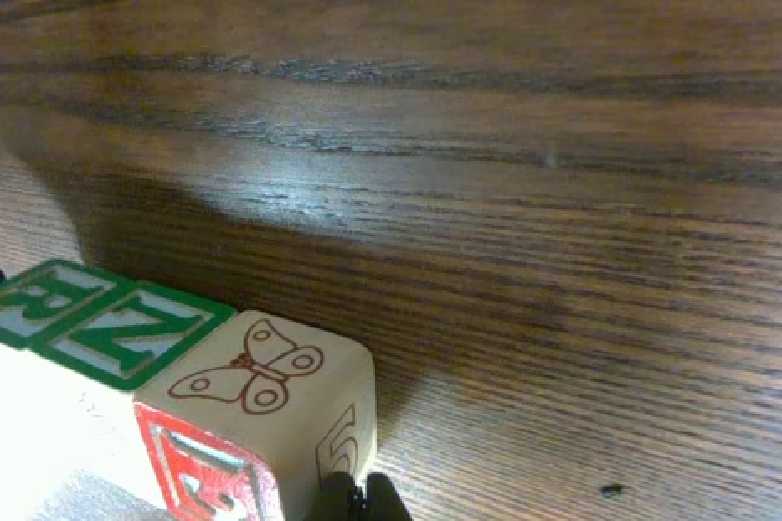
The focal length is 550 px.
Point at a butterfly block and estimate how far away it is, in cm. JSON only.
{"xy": [257, 409], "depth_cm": 8.6}
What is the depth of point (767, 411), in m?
0.067
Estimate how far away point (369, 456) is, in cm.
10.8
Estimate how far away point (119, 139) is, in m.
0.109
